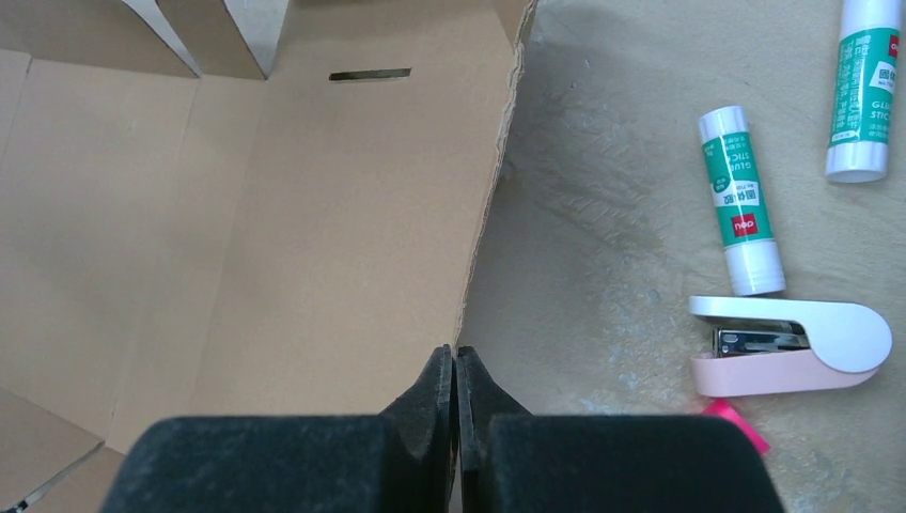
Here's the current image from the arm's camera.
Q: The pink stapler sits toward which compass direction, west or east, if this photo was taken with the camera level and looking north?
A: east
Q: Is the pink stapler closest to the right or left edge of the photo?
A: right
